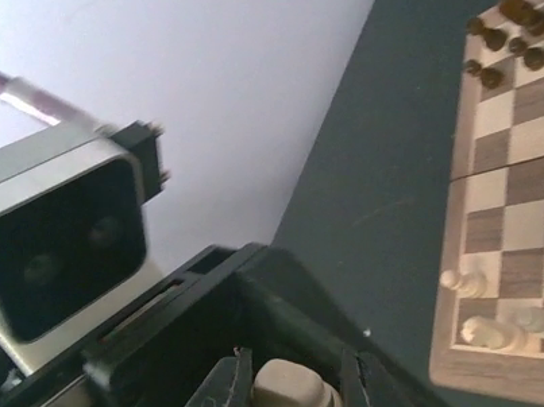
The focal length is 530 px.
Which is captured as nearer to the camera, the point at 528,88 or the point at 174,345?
the point at 174,345

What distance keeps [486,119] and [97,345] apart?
0.32 metres

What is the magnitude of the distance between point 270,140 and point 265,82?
3.10 inches

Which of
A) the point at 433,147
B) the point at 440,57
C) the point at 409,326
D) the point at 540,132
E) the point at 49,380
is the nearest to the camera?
the point at 49,380

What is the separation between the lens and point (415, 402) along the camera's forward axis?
0.426 ft

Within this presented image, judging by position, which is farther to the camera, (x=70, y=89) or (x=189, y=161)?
(x=189, y=161)

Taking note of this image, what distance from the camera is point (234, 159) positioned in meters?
0.72

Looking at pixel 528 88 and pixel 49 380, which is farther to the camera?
pixel 528 88

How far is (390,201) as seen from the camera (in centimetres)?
48.7

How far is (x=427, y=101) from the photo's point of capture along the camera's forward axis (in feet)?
1.59

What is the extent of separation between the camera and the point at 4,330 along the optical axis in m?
0.13

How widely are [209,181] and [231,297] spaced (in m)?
0.56

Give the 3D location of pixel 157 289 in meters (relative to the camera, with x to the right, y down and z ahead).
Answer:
(-0.038, 0.028, 0.175)

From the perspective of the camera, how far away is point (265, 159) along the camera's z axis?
732 millimetres

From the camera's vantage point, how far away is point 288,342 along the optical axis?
15.5cm

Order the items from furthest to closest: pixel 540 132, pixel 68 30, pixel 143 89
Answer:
pixel 143 89, pixel 68 30, pixel 540 132

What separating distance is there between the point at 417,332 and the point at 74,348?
30.5 cm

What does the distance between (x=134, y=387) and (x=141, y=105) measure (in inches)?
21.91

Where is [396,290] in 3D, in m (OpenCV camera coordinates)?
(0.104, 0.073, 0.441)

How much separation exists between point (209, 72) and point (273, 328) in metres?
0.56

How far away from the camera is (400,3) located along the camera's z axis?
58.6cm

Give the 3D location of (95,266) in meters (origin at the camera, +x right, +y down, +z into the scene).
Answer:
(-0.048, 0.017, 0.144)

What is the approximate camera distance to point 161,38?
64.8cm
